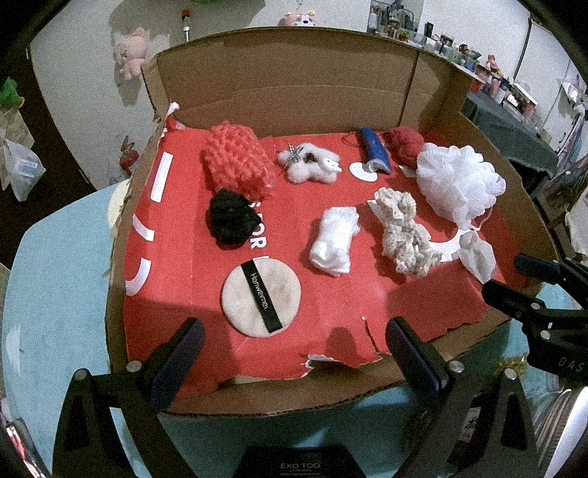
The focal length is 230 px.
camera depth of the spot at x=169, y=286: 13.4cm
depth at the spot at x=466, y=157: 14.9cm
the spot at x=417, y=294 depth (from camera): 15.8cm
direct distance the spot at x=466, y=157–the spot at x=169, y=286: 26.7cm
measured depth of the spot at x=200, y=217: 17.2cm
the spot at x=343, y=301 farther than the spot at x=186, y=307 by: 2.2cm
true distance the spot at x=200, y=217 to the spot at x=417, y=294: 18.5cm
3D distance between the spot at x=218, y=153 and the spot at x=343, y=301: 15.2cm
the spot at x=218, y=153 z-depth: 16.4cm
